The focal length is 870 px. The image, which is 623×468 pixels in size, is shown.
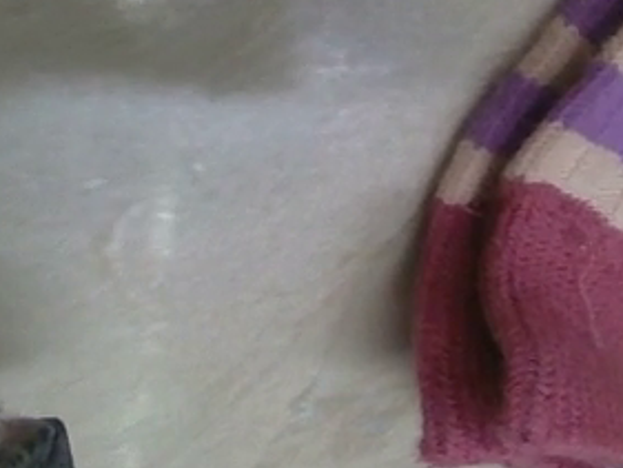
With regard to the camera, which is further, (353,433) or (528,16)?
(353,433)

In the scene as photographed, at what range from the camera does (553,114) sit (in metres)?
0.124

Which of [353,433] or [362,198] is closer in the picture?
[362,198]

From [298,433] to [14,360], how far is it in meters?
0.053

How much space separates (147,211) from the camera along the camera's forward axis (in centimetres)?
11.0

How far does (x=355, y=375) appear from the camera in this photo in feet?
0.487

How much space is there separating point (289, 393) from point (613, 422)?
5.1 cm

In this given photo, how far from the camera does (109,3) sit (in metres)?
0.092

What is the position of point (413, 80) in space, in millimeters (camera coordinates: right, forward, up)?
(14, 118, 21)

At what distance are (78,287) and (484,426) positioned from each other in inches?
2.47

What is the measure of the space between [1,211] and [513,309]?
0.072 meters

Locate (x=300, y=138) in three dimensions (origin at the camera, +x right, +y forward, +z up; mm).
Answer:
(-1, 115, 13)

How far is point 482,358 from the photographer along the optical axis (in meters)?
0.134

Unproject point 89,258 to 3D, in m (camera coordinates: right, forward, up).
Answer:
(-0.027, 0.110, -0.003)

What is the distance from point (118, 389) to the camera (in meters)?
0.125

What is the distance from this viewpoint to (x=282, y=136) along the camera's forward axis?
0.370ft

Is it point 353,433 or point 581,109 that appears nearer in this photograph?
point 581,109

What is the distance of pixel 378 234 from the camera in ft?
0.432

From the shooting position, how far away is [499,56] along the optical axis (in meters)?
0.123

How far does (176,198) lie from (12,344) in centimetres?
2.7

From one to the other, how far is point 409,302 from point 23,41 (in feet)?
0.254
